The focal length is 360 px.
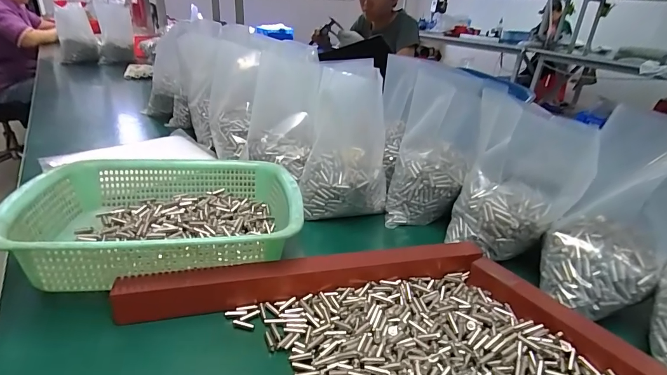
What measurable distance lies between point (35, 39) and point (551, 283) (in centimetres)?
221.5

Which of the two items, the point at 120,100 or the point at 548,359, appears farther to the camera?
the point at 120,100

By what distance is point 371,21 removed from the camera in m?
1.489

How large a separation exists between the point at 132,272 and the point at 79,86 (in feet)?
4.857

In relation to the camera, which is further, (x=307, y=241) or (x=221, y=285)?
(x=307, y=241)

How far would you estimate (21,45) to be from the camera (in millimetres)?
1711

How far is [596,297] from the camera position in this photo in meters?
0.371

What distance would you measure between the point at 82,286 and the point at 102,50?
4.701 feet

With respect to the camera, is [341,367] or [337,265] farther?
[337,265]

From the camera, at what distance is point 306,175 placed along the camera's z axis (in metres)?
0.541

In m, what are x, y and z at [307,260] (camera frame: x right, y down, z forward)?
(-0.029, 0.080, 0.395)

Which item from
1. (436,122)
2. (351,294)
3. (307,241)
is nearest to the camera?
(351,294)

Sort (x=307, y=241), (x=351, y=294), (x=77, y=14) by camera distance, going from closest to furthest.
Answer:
(x=351, y=294)
(x=307, y=241)
(x=77, y=14)

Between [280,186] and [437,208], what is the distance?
233 mm

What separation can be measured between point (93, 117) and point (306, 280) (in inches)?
62.21

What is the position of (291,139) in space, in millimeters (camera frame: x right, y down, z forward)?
(-74, -84, 637)

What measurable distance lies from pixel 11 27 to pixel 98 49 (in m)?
0.690

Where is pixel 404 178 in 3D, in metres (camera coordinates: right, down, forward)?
(0.106, -0.014, 0.545)

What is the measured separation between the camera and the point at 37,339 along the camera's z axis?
1.095 ft

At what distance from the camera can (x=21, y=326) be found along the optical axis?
33.4 centimetres

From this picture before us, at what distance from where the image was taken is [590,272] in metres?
0.377

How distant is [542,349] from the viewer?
1.102ft

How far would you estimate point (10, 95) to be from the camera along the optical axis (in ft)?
5.829
